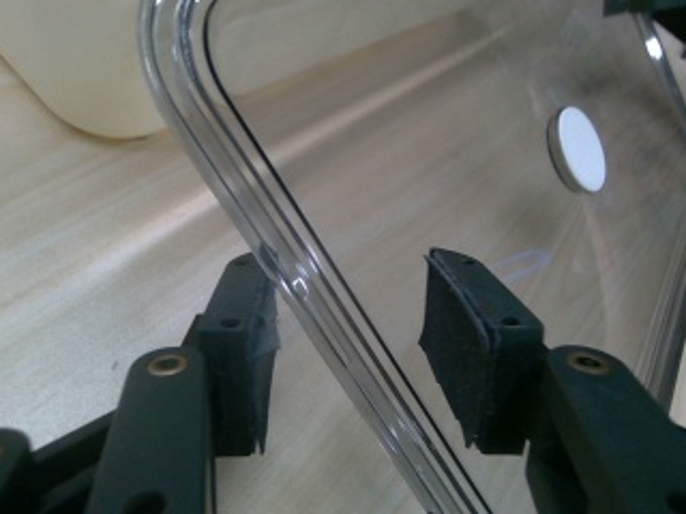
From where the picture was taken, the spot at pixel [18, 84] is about 14.8 centimetres away.
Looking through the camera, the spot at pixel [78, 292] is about 12.5 centimetres away.
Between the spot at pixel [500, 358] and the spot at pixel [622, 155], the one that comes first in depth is the spot at pixel [500, 358].
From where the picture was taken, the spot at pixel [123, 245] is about 13.8 centimetres away.
